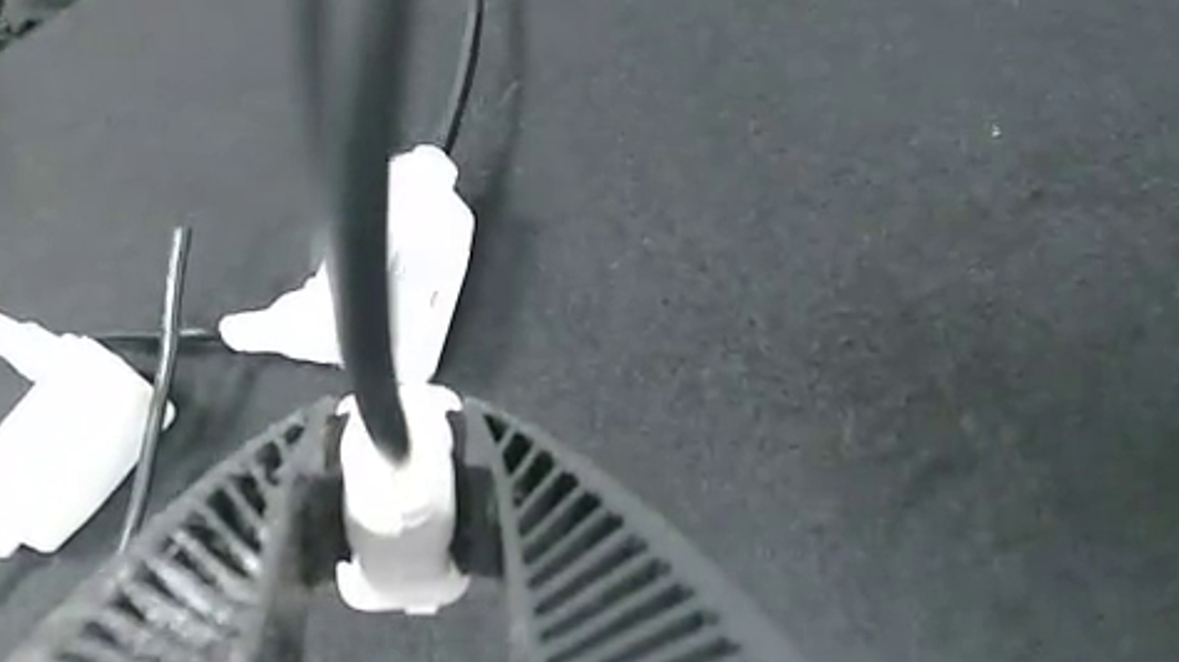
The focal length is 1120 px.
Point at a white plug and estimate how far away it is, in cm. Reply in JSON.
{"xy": [399, 508], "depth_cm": 11.8}
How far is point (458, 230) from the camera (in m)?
0.261
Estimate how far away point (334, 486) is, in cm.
11.9
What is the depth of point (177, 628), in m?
0.093
